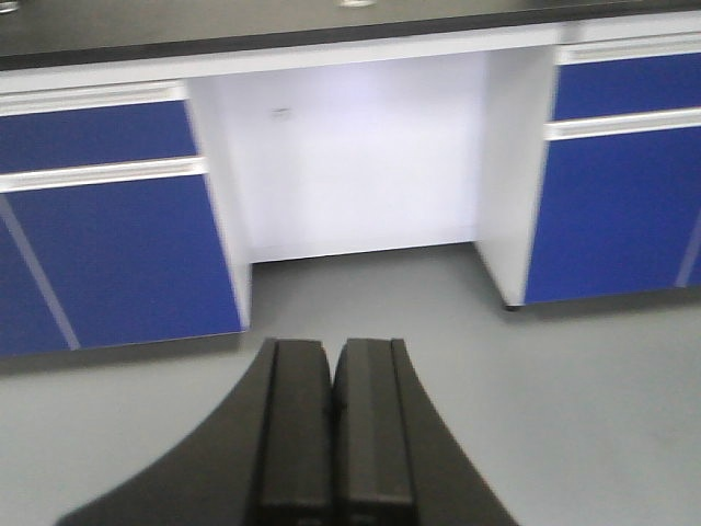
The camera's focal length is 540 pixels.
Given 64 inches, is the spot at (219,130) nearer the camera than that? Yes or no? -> yes
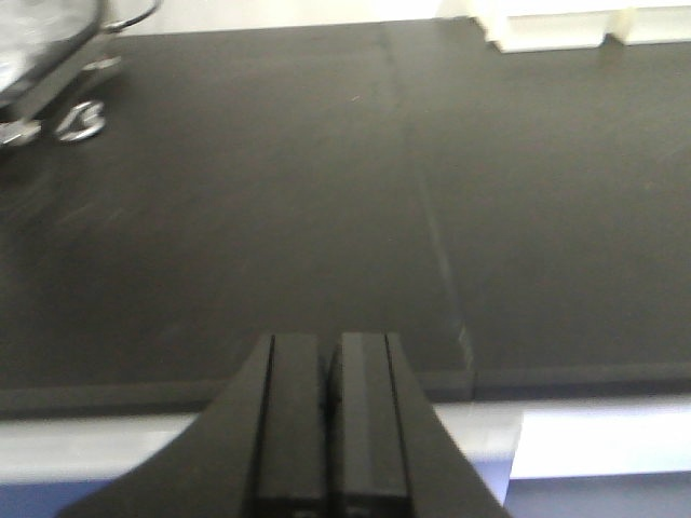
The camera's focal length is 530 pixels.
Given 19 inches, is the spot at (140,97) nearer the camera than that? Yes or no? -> no
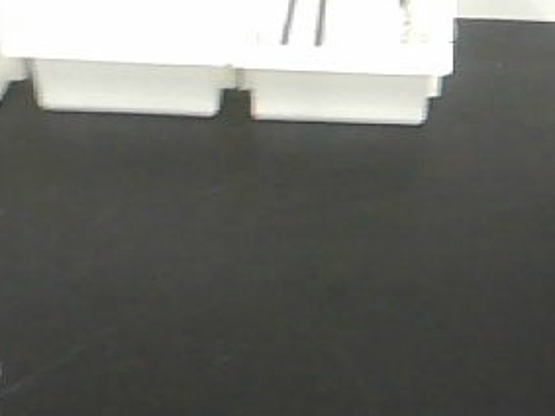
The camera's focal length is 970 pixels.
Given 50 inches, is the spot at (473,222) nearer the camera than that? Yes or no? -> yes
